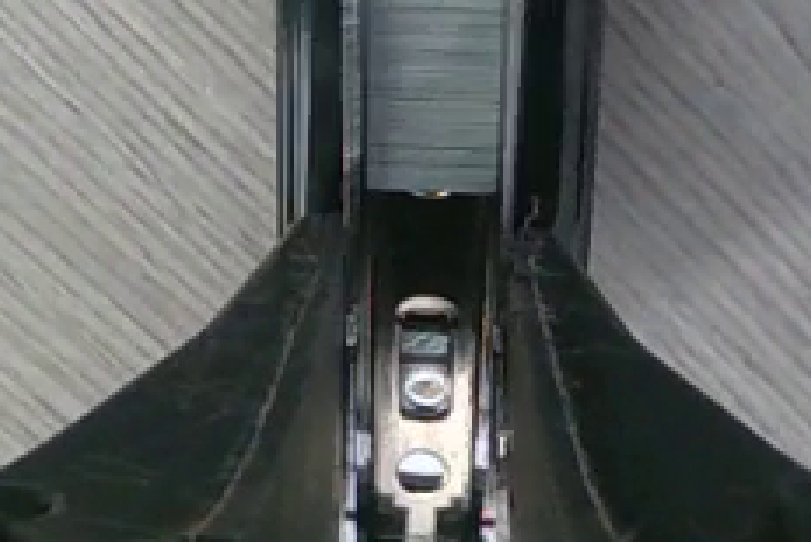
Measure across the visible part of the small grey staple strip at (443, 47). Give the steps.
Actual size ~ 1.3 cm
Endpoints: (367, 45), (500, 49)
Size in the image = sqrt((500 - 367)**2 + (49 - 45)**2) = 133 px
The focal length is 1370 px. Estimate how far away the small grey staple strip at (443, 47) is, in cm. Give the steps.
Distance from the camera = focal length * actual size / size in the image = 1370 * 1.3 / 133 = 13.4 cm
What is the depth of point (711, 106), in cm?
15.6
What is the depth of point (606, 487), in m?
0.08
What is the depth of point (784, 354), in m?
0.17
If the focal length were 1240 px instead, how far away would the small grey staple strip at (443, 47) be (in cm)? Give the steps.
Distance from the camera = focal length * actual size / size in the image = 1240 * 1.3 / 133 = 12.1 cm
